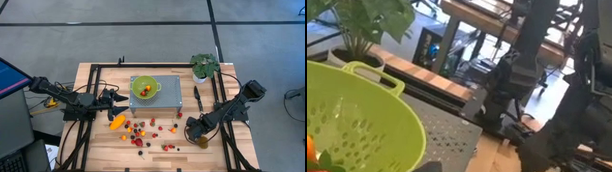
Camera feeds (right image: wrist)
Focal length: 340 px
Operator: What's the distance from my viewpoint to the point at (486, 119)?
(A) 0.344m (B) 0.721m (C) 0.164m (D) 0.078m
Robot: B
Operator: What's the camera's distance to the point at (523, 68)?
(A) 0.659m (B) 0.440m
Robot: A
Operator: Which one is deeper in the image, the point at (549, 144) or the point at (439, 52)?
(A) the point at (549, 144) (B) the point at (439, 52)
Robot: B
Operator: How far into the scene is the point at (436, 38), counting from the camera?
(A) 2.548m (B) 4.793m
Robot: A
